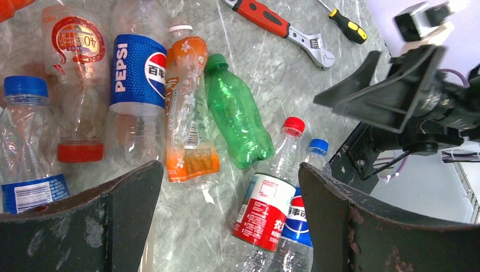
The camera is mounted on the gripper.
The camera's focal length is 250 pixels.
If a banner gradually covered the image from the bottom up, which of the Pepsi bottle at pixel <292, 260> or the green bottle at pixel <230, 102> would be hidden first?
the Pepsi bottle
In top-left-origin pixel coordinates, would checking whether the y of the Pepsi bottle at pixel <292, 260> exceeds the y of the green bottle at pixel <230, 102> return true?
yes
